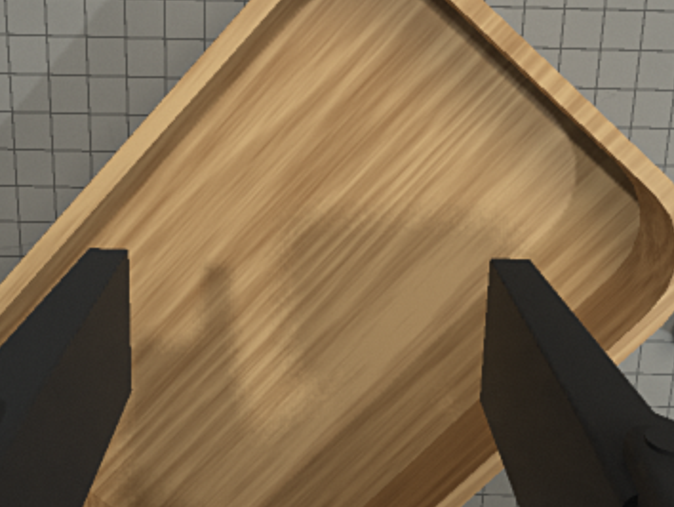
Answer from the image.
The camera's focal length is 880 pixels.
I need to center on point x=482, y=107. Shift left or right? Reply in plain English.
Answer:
Compared with the jaws, point x=482, y=107 is off to the right.
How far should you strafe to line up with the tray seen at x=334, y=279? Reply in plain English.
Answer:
The horizontal offset in the image from the tool tip to the tray seen at x=334, y=279 is 0.3in right.
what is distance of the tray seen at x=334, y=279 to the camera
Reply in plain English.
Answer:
The estimated depth of the tray seen at x=334, y=279 from the camera is 10.8in.
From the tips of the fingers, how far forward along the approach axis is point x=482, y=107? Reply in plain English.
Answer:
Projected onto the approach axis, the distance from the fingertips to point x=482, y=107 comes to 5.1in.
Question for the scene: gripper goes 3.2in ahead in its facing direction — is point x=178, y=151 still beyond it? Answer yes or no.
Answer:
Yes
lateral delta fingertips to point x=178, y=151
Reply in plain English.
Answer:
The left/right displacement of point x=178, y=151 relative to the tool tip is 1.6in left.
